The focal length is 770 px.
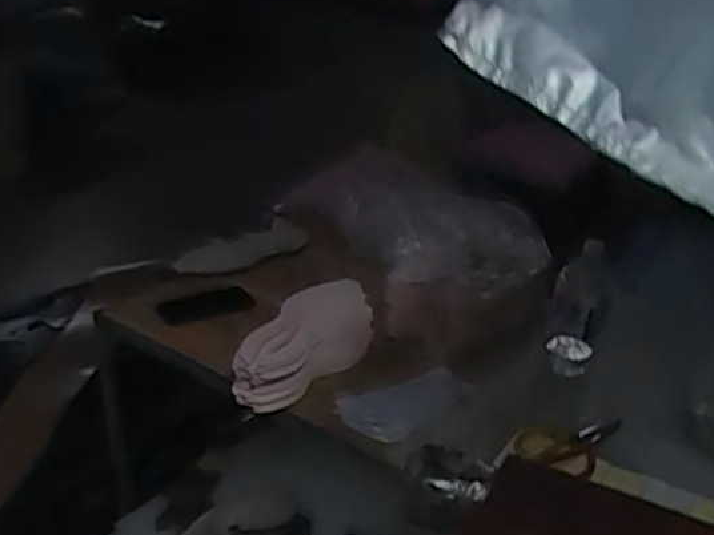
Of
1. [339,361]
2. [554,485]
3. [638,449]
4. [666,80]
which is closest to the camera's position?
[666,80]

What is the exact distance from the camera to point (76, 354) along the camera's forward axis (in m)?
1.630

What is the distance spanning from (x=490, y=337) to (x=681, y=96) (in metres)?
0.911

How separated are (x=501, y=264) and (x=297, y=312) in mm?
357

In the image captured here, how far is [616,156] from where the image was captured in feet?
1.117

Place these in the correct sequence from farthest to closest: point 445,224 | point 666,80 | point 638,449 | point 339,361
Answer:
1. point 445,224
2. point 339,361
3. point 638,449
4. point 666,80

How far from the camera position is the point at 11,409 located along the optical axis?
1.471 m

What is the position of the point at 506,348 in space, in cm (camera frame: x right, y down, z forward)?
(23.5, 12.6, 120.7)

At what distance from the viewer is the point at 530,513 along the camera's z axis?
2.177 feet

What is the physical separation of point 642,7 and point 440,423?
83.4 centimetres

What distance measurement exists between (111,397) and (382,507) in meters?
0.543

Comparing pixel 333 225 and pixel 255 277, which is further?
pixel 333 225

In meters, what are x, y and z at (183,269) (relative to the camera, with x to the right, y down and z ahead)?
(-0.322, 0.004, 1.435)

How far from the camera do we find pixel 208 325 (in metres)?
1.296

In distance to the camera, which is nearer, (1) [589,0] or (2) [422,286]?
(1) [589,0]

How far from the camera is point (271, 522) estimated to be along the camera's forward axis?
1339 millimetres

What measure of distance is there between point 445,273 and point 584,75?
0.919 meters

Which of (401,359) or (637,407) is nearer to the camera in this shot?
(637,407)

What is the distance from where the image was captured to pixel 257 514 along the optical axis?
137.8cm

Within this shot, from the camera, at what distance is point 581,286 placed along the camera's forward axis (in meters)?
1.163

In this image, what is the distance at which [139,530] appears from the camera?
139.2 centimetres

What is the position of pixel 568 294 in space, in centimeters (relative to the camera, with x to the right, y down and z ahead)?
(32.1, 4.2, 117.3)

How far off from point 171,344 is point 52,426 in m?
0.417
